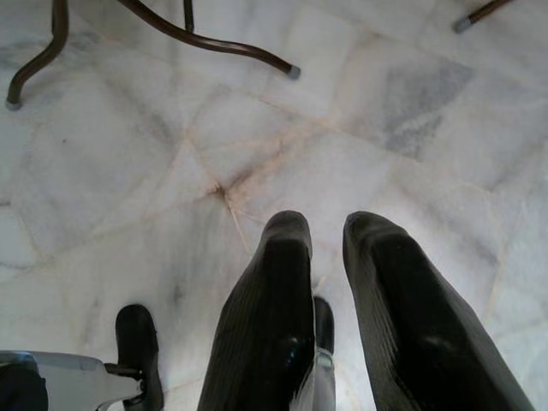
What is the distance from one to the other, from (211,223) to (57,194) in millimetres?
336

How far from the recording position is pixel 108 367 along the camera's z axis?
46.5 centimetres

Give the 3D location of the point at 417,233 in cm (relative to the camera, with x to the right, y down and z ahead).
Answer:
(27.3, 6.1, 65.9)

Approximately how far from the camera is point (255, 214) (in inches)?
26.85

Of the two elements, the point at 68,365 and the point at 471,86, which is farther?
the point at 471,86

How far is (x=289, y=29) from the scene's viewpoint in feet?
2.600

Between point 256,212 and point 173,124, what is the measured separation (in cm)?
26.6

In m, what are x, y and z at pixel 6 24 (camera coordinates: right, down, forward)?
(-0.677, -0.447, 0.873)

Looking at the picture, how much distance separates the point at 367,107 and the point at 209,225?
409 millimetres

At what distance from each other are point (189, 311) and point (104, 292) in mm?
174

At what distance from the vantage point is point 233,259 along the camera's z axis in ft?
2.178

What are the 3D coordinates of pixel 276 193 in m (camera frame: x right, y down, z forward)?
(0.005, -0.015, 0.690)

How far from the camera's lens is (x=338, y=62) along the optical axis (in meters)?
0.762

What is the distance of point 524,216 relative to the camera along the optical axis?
0.661 metres

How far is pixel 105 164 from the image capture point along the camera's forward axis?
72.8 cm

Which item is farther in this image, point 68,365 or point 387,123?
point 387,123

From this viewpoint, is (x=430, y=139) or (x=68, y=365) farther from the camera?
(x=430, y=139)

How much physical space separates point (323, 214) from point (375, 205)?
104 mm

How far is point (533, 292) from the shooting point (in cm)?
62.8

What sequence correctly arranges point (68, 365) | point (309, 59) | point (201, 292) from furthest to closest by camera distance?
point (309, 59) > point (201, 292) > point (68, 365)

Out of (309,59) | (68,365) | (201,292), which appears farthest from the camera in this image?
(309,59)

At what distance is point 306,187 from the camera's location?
0.690 metres

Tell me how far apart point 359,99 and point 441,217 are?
0.962ft
